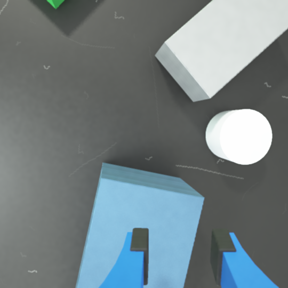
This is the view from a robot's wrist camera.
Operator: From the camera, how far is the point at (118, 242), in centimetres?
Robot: 17.0 centimetres.
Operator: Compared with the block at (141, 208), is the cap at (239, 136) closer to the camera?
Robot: No.
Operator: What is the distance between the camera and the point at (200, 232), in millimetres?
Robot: 240 millimetres.
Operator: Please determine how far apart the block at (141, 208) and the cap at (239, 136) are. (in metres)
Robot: 0.085 metres.
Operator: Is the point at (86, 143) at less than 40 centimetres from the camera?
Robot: Yes.
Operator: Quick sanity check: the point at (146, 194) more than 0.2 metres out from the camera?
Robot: No.
